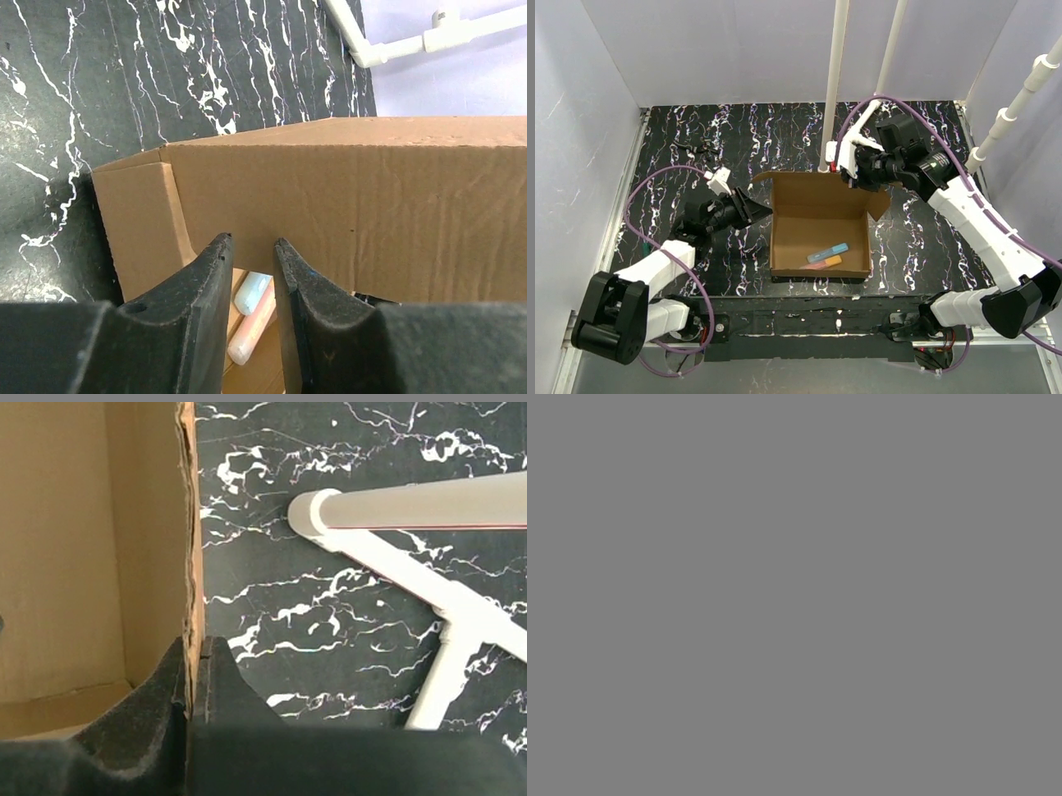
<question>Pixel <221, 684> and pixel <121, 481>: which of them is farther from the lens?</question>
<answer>pixel <121, 481></answer>
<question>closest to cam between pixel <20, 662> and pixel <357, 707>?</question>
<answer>pixel <20, 662></answer>
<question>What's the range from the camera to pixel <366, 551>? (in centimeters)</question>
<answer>approximately 43.6 centimetres</answer>
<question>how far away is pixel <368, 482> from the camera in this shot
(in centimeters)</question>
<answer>approximately 45.9 centimetres</answer>
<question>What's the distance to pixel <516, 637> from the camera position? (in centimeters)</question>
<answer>approximately 51.4 centimetres</answer>
